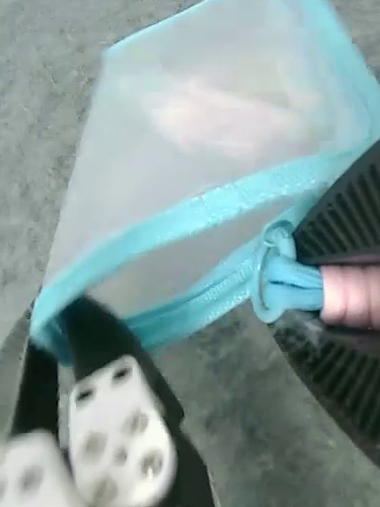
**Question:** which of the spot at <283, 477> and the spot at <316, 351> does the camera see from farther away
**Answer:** The spot at <283, 477>

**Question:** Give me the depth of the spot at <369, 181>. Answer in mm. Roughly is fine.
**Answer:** 91 millimetres

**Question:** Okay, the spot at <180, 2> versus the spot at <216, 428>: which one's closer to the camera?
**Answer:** The spot at <216, 428>

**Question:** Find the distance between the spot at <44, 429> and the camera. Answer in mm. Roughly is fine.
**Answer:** 147 millimetres

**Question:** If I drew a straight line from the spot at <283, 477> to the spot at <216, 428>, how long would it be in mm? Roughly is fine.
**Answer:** 42 millimetres

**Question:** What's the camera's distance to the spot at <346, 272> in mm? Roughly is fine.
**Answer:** 114 millimetres

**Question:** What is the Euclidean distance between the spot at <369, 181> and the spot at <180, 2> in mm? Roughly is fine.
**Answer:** 296 millimetres

